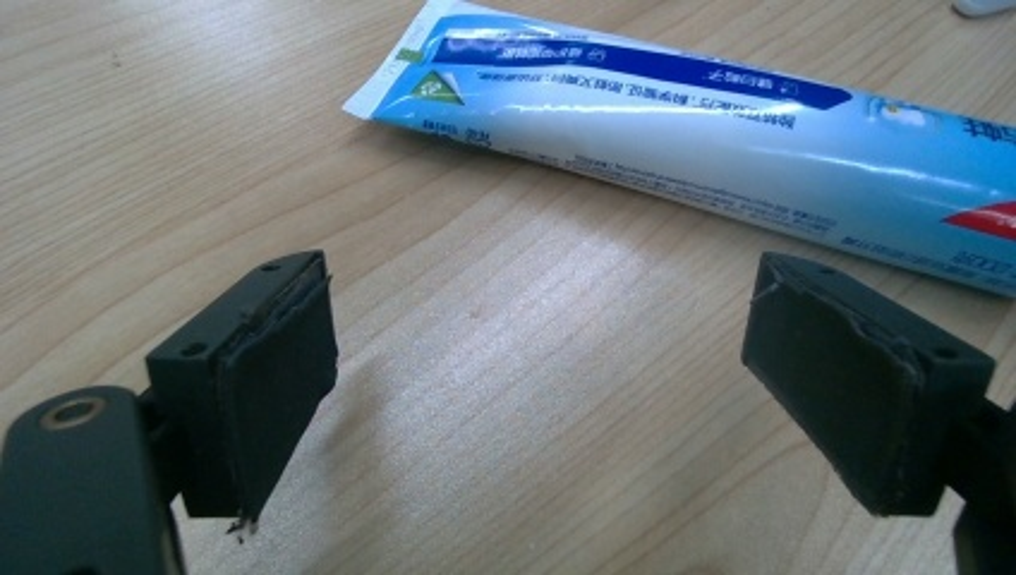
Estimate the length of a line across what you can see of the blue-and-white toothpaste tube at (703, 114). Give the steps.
Actual size: about 3.6 cm
Edge pixels: (680, 200), (718, 61)
Size in the image = sqrt((718 - 680)^2 + (200 - 61)^2) = 144 px
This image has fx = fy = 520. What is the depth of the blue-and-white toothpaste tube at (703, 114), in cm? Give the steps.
Distance = focal length * actual size / size in the image = 520 * 3.6 / 144 = 13.0 cm
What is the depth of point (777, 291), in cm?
8.9
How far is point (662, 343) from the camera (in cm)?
12.9
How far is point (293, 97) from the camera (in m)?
0.157
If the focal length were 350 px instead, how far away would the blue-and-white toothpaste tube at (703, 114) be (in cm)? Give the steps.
Distance = focal length * actual size / size in the image = 350 * 3.6 / 144 = 8.8 cm
